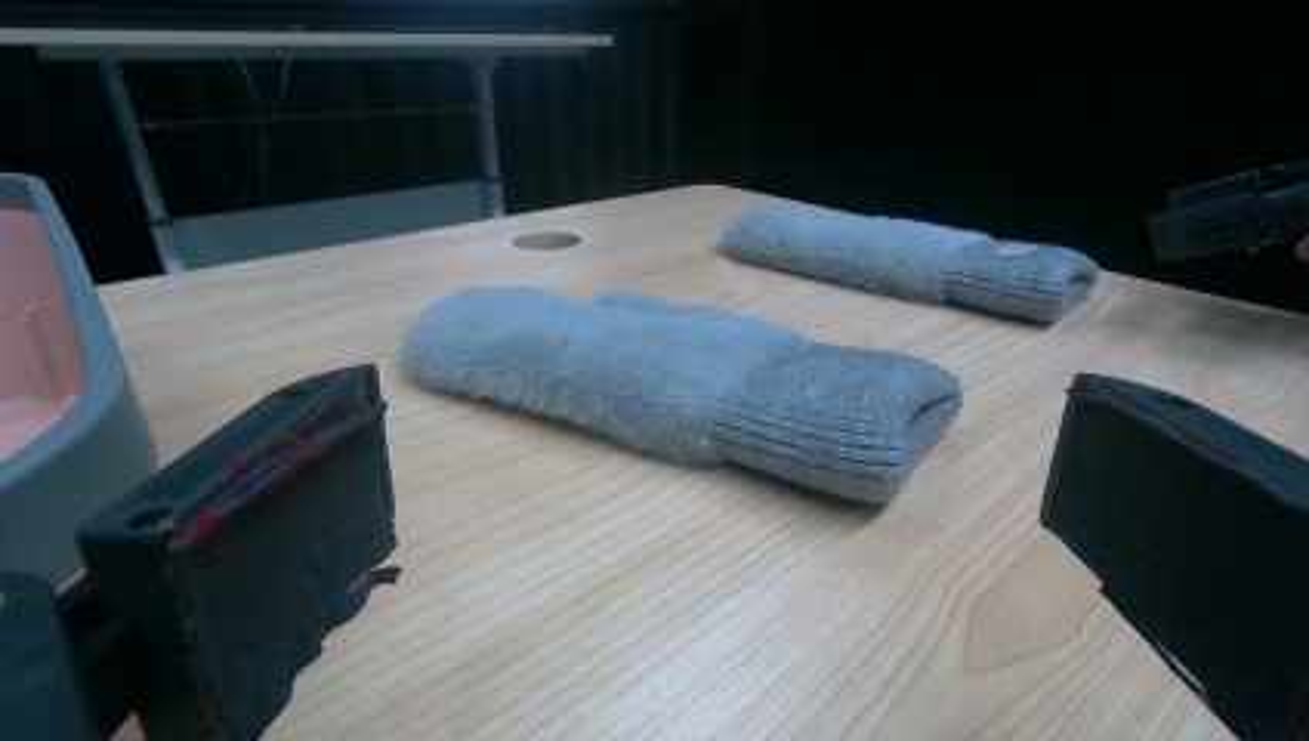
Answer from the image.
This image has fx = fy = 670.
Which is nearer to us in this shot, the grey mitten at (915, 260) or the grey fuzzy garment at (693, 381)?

the grey fuzzy garment

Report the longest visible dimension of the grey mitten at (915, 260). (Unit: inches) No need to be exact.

roughly 8 in

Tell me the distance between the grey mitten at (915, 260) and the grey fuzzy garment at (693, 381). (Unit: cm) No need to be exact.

roughly 21 cm

